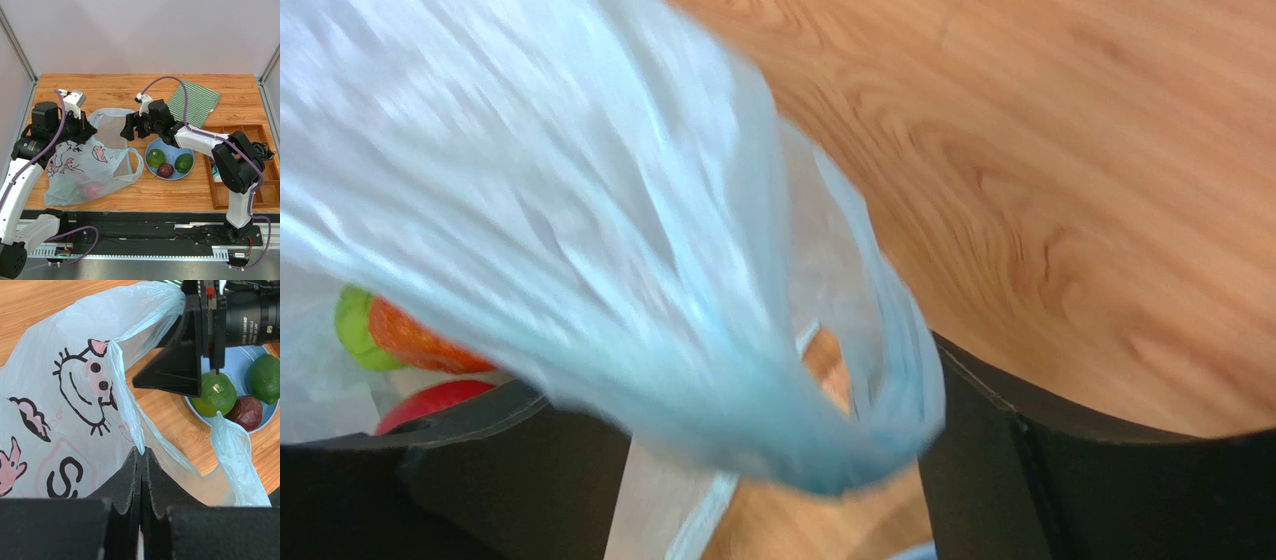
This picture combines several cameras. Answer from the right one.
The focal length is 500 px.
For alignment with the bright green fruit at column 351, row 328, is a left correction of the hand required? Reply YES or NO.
YES.
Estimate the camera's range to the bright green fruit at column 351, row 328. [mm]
315
